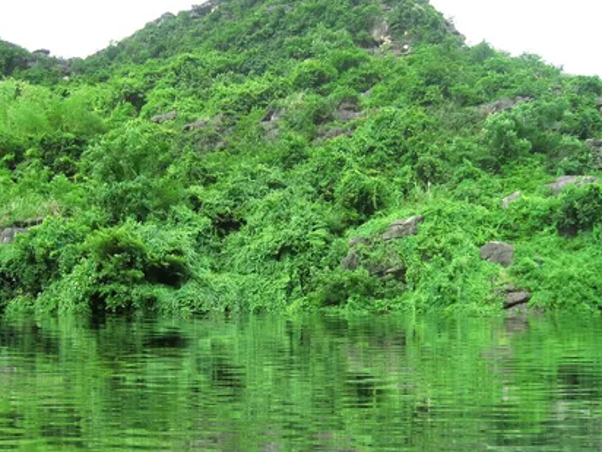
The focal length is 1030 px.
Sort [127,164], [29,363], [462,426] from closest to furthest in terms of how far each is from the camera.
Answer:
1. [462,426]
2. [29,363]
3. [127,164]

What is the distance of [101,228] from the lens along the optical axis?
118ft

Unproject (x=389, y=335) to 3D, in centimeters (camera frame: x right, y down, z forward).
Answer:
(180, 223, 2095)

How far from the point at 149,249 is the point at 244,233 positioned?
238 inches

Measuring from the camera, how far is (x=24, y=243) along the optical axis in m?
36.1

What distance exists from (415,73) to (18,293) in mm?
27400

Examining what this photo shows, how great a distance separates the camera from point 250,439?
7.35 metres

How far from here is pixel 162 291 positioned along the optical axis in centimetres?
3477

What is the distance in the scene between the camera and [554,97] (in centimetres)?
4853

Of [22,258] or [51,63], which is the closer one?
[22,258]

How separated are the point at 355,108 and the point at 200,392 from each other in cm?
4532

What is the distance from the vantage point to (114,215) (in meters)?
39.7

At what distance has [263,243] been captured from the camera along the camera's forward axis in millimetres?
38105

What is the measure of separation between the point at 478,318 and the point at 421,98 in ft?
81.9

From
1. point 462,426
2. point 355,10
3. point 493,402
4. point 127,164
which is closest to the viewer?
point 462,426

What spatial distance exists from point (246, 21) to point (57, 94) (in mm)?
17680

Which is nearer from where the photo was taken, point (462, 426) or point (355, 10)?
point (462, 426)

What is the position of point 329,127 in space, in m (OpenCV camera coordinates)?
(1.44, -4.95, 52.48)

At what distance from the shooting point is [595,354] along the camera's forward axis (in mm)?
15394

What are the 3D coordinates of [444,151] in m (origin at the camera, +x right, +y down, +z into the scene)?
(6.03, -3.12, 43.51)

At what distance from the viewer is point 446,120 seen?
48868mm

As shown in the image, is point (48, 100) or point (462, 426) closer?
point (462, 426)

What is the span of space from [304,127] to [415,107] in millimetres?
5732
